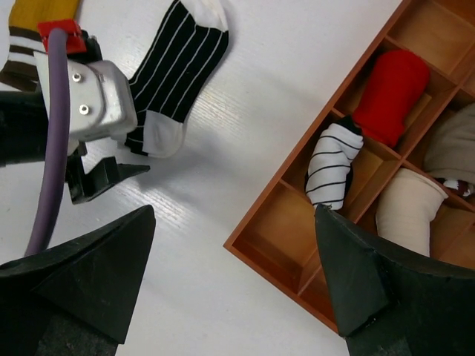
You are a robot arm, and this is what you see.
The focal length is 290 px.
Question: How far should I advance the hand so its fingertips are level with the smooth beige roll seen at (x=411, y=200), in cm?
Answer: ~7.6 cm

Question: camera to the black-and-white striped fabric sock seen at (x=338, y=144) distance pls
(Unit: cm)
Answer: ~27.7 cm

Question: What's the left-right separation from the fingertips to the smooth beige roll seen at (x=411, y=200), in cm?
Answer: right 16.1 cm

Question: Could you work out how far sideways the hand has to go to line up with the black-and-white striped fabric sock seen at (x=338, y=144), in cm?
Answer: right 9.5 cm

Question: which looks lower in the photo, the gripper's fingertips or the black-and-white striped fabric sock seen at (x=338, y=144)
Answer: the gripper's fingertips

